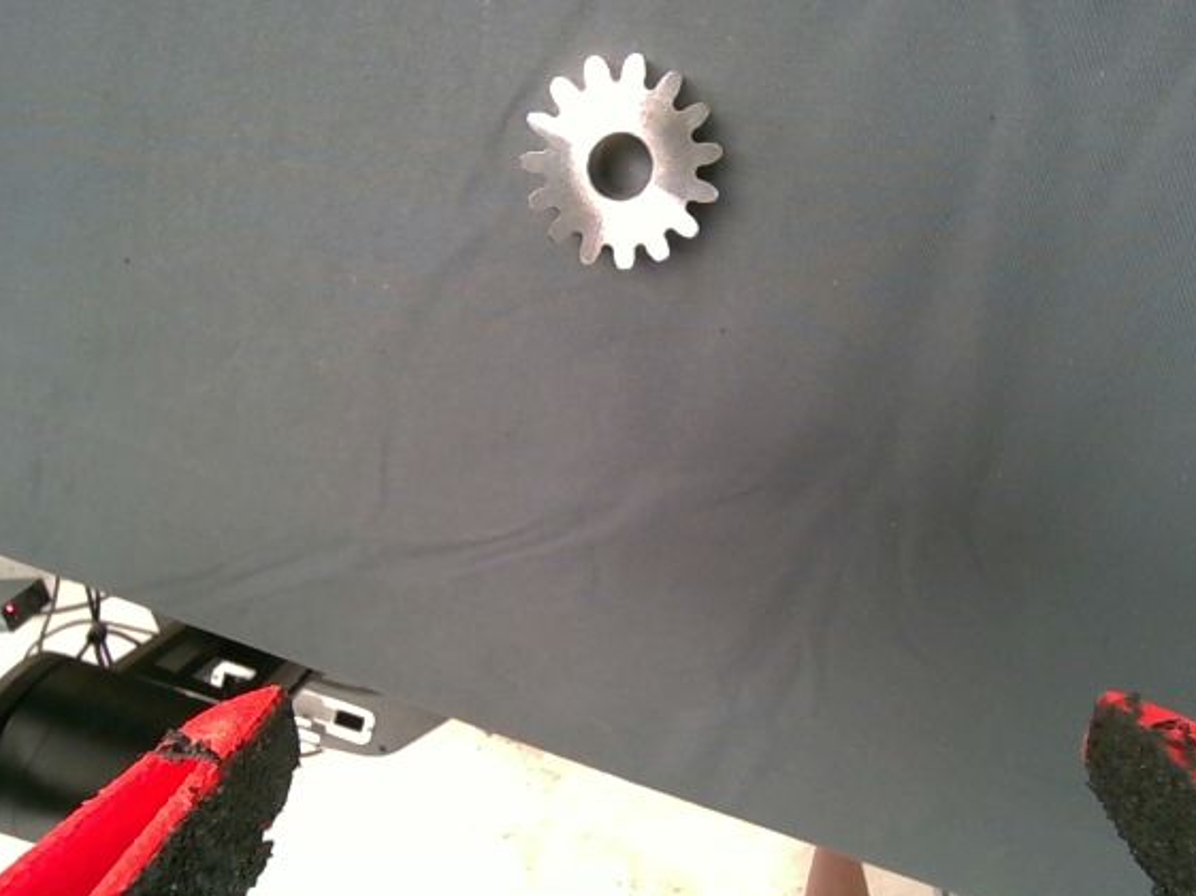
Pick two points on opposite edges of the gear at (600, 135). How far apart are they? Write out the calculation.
Actual size ≈ 4.5 cm
Opposite edges: (557, 80), (676, 231)
Size in pixels = √((676 - 557)² + (231 - 80)²) = 192 px
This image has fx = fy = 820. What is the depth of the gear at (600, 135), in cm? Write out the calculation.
Depth = focal length · actual size / size in pixels = 820 · 4.5 / 192 = 19.2 cm
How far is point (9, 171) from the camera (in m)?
0.24
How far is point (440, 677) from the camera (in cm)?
31.8
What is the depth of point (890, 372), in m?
0.25
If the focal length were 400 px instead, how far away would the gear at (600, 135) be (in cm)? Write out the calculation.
Depth = focal length · actual size / size in pixels = 400 · 4.5 / 192 = 9.4 cm
